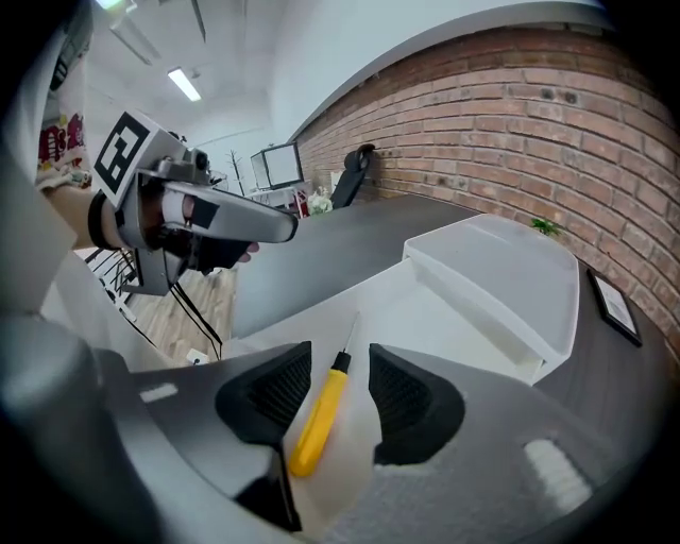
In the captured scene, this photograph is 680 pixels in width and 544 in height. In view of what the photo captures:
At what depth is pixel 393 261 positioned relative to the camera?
0.30m

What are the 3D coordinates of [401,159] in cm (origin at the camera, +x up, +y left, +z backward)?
(56.4, -32.6, -72.5)

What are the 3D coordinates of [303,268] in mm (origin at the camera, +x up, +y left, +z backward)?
(-3, 72, -318)

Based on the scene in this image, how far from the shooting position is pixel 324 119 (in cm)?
121.6

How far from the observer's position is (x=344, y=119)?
974 mm

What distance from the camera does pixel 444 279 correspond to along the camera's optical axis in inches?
5.52

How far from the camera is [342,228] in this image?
1.515 ft

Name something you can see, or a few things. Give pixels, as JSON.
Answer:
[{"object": "screwdriver", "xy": [320, 420]}]

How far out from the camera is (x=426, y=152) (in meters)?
0.58

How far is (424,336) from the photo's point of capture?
0.15m

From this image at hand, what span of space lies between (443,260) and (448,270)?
2.5 cm

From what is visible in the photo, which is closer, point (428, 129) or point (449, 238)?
point (449, 238)

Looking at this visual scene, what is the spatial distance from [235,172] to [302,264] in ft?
14.06

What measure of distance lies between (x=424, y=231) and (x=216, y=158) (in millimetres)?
4696

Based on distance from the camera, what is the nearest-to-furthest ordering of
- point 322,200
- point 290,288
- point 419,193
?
point 290,288 < point 419,193 < point 322,200

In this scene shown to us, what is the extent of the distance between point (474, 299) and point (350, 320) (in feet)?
0.41

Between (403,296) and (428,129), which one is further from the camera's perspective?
(428,129)

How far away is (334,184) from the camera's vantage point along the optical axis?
152.9 cm
